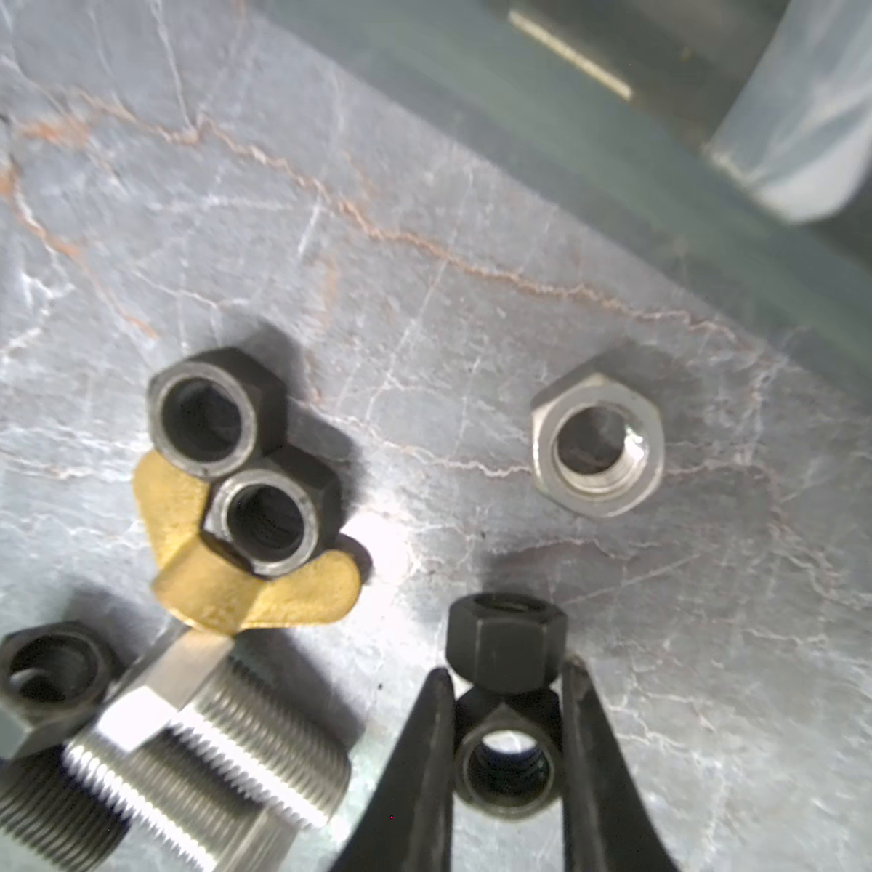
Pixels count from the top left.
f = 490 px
What's the grasp width for the silver nut at column 596, row 482 (centimetres)?
2.3 centimetres.
What's the depth to the black nut at column 509, row 761 (centimetres)?
9.1 centimetres.
